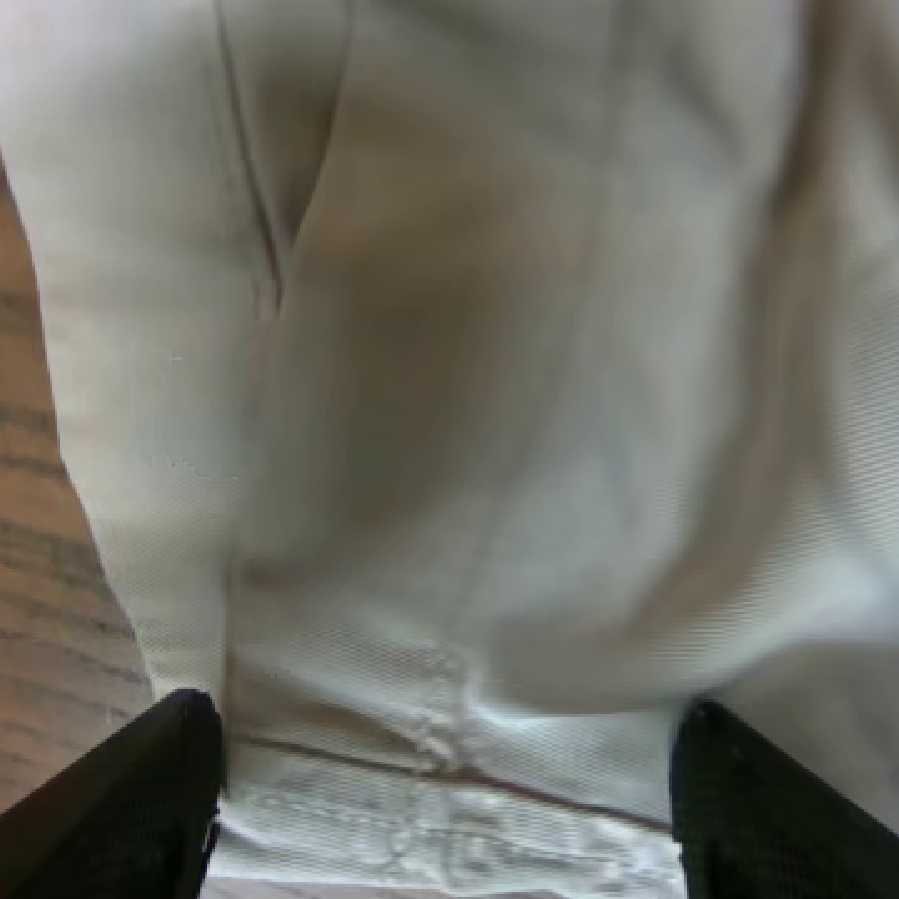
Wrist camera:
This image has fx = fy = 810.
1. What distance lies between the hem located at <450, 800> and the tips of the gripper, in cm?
1.1
